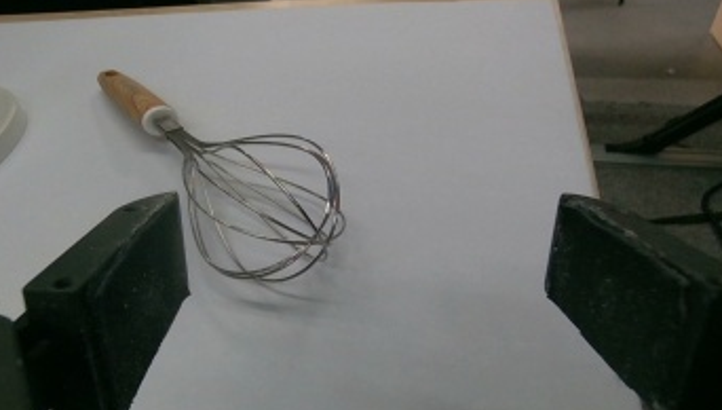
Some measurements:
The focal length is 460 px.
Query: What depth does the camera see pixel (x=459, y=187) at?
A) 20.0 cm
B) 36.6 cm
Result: A
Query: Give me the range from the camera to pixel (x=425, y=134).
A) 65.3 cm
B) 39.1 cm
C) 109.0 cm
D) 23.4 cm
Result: D
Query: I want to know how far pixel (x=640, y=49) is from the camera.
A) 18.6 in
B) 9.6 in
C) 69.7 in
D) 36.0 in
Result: C
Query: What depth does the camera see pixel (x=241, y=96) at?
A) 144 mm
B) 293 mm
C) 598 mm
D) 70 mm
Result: B
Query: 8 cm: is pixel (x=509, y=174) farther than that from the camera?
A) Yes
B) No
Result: A
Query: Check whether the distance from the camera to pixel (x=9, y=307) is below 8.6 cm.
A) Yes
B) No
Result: B
